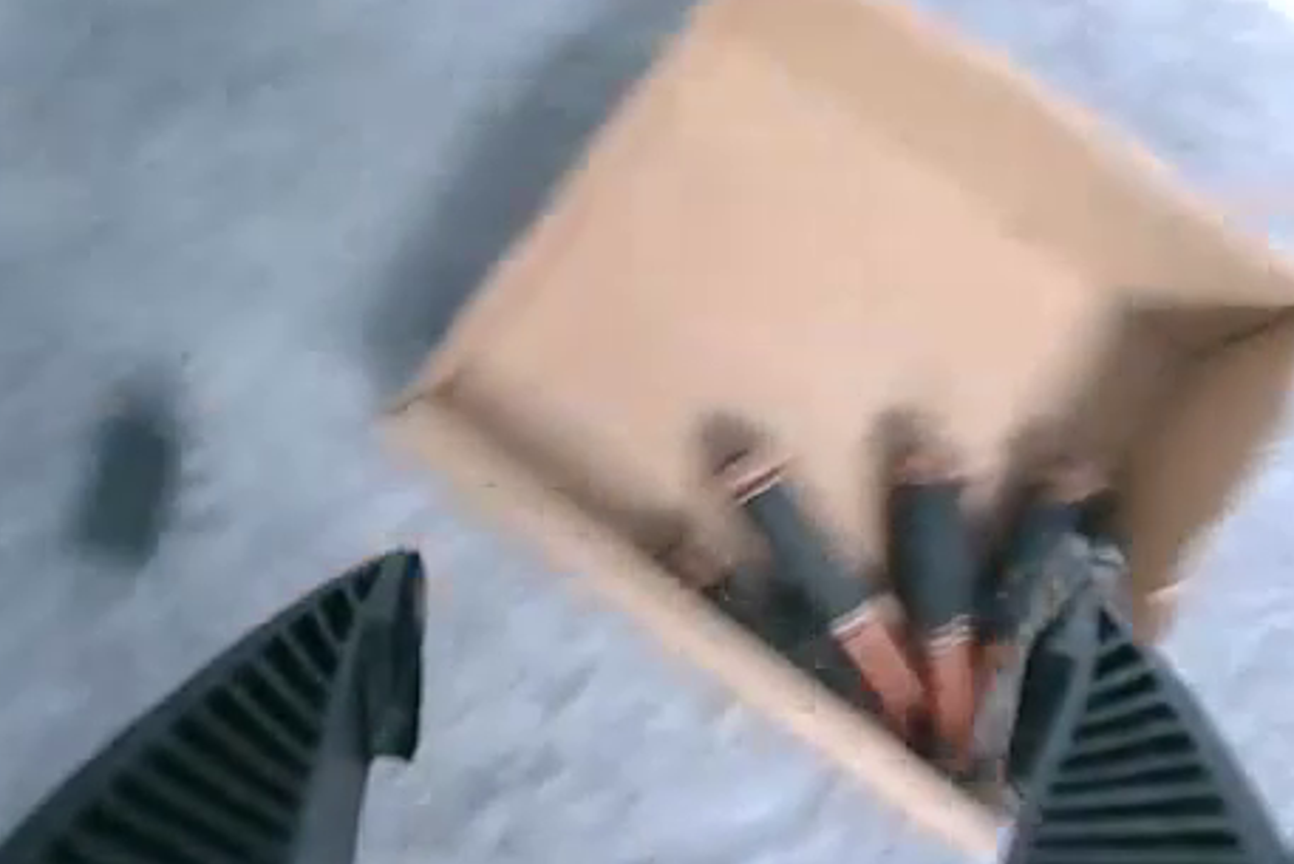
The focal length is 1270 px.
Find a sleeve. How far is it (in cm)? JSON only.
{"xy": [126, 474], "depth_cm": 29.4}
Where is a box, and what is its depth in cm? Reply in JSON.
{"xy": [839, 239], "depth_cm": 32.6}
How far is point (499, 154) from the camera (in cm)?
32.7
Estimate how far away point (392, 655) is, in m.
0.113
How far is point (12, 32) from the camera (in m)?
0.324
